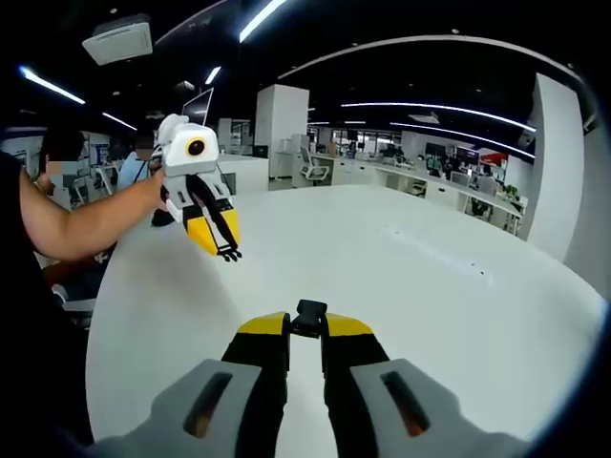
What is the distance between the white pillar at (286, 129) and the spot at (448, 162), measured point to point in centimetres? 401.6 cm
